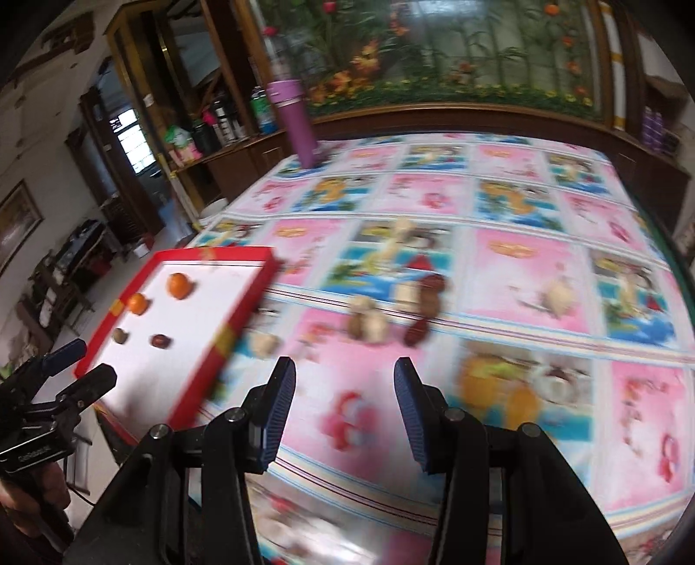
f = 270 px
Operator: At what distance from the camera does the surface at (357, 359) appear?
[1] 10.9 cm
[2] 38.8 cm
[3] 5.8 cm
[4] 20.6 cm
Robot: 4
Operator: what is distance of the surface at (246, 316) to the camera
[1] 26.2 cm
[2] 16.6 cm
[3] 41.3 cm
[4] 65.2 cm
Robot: 1
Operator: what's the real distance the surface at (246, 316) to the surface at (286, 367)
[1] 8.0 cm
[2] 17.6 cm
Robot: 2
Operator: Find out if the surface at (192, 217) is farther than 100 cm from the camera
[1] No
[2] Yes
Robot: 2
